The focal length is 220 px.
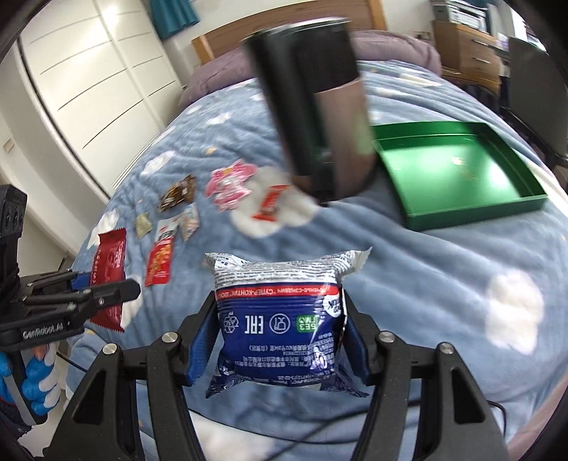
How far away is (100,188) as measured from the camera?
89.1 cm

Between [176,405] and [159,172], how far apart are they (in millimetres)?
625

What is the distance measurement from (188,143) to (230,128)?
0.15 m

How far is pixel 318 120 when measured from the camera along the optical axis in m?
0.20

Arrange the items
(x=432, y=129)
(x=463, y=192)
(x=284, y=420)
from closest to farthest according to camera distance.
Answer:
(x=284, y=420)
(x=463, y=192)
(x=432, y=129)

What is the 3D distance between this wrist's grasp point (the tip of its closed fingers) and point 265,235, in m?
0.17

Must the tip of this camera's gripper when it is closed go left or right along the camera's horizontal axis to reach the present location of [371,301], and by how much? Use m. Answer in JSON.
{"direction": "right", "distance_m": 0.088}

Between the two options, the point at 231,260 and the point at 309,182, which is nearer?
the point at 231,260

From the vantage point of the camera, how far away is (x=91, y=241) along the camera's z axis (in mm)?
488

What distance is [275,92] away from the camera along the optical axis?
5.60 inches

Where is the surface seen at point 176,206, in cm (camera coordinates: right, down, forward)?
(-20.0, -6.1, 39.7)

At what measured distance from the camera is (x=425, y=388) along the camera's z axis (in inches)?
2.11

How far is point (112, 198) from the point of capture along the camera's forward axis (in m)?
0.64

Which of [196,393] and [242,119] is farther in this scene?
[242,119]

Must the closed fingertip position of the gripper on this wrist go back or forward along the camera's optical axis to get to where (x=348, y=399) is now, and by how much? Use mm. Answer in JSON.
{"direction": "forward", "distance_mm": 22}

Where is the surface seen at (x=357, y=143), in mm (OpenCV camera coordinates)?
(98, -115, 238)

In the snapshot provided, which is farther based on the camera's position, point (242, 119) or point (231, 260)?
point (242, 119)

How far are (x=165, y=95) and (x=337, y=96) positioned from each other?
1789 mm

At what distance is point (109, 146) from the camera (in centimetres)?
90.5

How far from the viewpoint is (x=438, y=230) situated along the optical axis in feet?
0.68

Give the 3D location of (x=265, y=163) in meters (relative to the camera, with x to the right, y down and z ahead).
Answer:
(-0.023, -0.133, 0.378)

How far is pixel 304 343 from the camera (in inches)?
2.90

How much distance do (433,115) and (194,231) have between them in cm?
54.7

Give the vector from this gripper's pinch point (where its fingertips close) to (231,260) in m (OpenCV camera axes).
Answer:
(-0.024, -0.025, -0.024)

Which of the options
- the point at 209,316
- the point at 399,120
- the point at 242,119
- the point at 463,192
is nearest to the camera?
the point at 209,316

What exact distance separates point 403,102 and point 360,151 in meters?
0.34

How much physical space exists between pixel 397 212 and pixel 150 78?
6.042 ft
